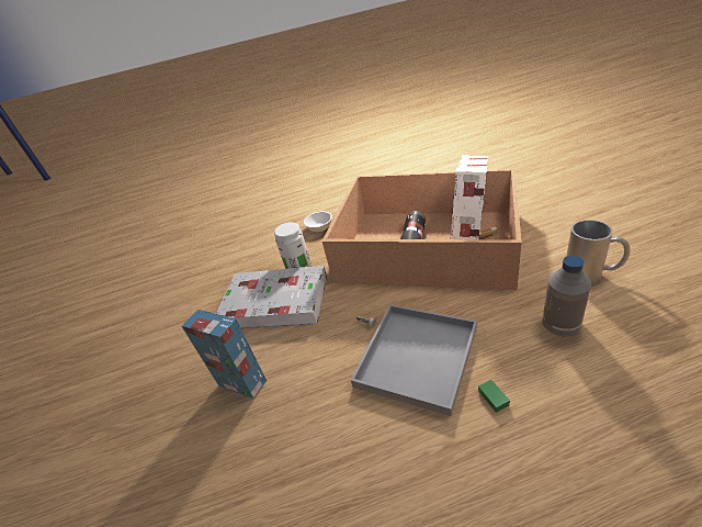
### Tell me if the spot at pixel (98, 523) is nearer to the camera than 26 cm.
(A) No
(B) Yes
(A) No

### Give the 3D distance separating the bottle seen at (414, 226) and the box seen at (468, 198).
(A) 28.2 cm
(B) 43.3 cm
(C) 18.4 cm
(C) 18.4 cm

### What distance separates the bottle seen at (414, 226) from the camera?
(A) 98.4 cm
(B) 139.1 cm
(A) 98.4 cm

